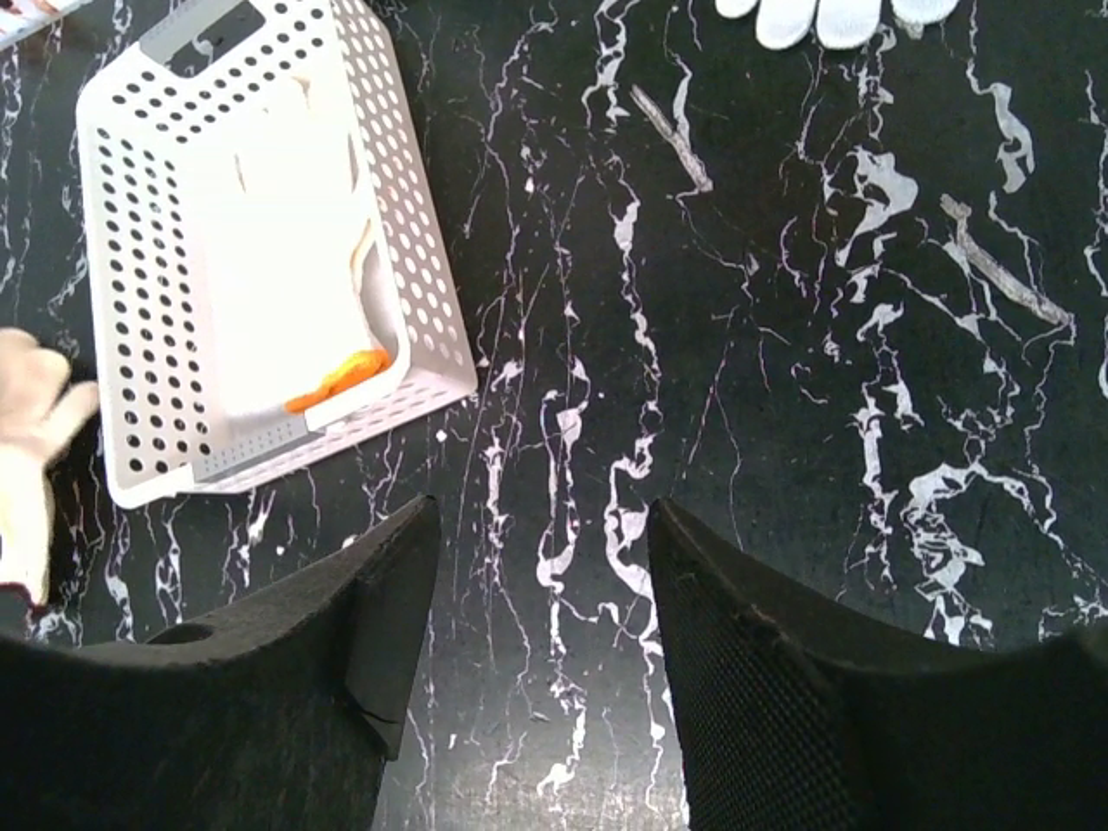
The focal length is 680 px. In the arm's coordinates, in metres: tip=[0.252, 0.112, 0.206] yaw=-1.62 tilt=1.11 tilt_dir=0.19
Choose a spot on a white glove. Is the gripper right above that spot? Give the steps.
White glove: pixel (779, 33)
Spot straight below the gripper: (723, 537)
Offset right in the image ≈ 0.043 m
Offset up in the image ≈ 0.252 m
Image right, in the arm's axes = (cos(yaw), sin(yaw)) = (cos(-1.62), sin(-1.62)) = (-0.049, -0.999)
Image up, in the arm's axes = (-sin(yaw), cos(yaw)) = (0.999, -0.049)
Move = offset right × image right + offset up × image up = 0.043 × (-0.049, -0.999) + 0.252 × (0.999, -0.049) = (0.250, -0.055) m
Target = tip + move = (0.252, 0.112) + (0.250, -0.055) = (0.502, 0.057) m
Distance to move = √(0.250² + (-0.055)²) = 0.256 m
Lined up (within 0.02 m)? 0.256 ≥ 0.02, so no
